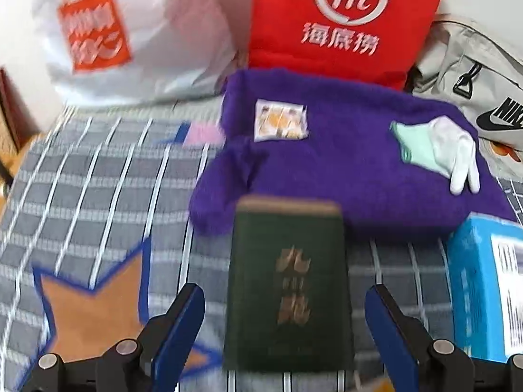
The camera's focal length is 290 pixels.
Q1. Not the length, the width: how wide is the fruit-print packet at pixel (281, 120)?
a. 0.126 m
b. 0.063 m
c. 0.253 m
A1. b.

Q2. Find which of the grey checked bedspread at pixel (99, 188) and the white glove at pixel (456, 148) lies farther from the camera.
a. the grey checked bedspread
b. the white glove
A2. b.

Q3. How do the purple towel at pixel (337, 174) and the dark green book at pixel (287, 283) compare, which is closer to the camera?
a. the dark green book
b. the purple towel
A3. a.

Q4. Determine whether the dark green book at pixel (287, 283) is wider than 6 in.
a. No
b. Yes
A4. a.

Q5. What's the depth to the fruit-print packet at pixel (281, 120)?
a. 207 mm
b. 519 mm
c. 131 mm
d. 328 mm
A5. d.

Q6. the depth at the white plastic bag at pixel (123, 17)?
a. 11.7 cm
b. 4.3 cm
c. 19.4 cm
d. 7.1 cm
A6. c.

